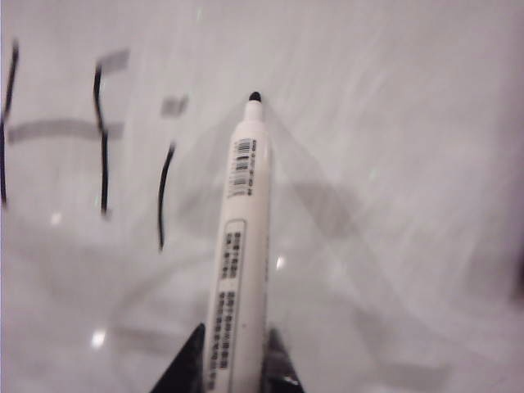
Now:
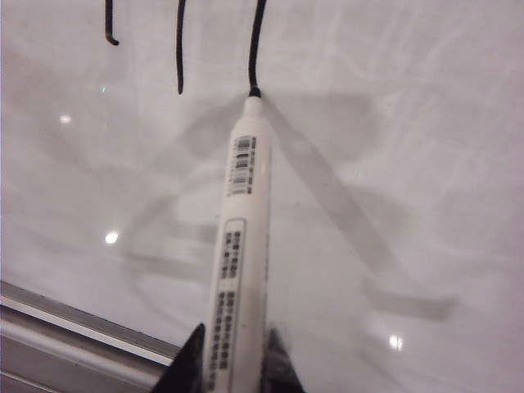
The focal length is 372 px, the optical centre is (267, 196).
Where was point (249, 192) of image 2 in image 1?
moved
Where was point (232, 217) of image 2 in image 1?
moved
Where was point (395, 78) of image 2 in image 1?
[330, 239]
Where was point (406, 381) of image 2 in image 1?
out of view
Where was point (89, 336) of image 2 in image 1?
out of view
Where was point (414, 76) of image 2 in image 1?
[343, 238]
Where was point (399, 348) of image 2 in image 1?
out of view
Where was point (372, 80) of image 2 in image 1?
[313, 240]
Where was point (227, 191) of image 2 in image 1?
moved
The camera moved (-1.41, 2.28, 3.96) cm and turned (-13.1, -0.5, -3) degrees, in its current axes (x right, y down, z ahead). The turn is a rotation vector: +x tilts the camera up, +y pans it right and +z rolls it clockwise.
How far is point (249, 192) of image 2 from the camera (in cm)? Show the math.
In image 1: it moved, so can't triangulate
Depth ~ 11.2 cm
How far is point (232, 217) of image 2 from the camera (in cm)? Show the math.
In image 1: it moved, so can't triangulate
Depth ~ 10.7 cm
